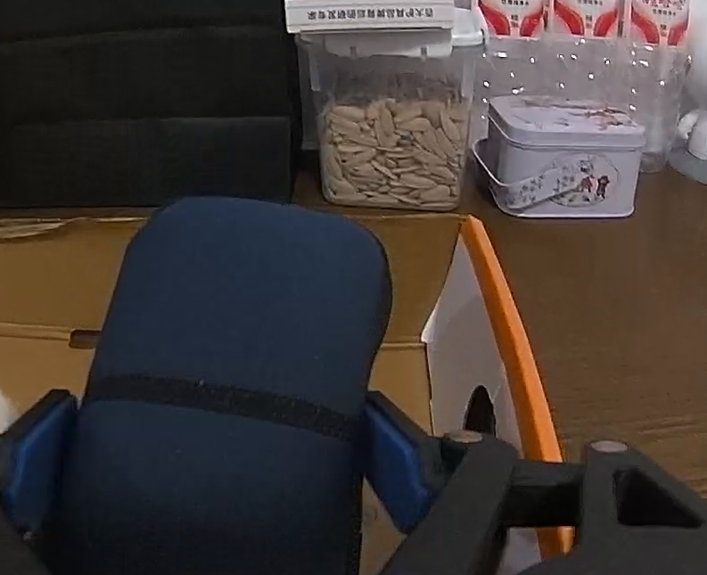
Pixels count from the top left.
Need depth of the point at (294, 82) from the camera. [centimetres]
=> The depth is 42 centimetres.
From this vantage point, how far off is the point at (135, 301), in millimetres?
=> 122 millimetres.
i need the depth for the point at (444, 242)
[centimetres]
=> I'd estimate 28 centimetres.
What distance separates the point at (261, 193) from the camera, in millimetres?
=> It's about 446 millimetres away.
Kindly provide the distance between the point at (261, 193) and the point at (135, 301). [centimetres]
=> I'd say 33 centimetres.
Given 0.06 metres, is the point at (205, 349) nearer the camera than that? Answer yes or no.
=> no
